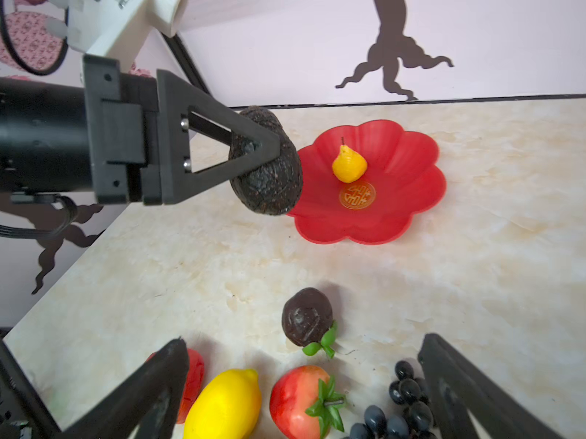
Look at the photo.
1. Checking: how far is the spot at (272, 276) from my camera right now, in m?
About 0.383 m.
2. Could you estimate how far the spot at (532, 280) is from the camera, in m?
About 0.264 m.
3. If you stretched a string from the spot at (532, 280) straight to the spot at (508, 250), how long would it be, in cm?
About 3.8 cm.
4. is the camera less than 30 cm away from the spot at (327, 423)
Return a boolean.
True
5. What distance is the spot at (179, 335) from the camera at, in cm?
About 37.7 cm.
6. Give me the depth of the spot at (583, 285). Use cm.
About 24.7 cm.
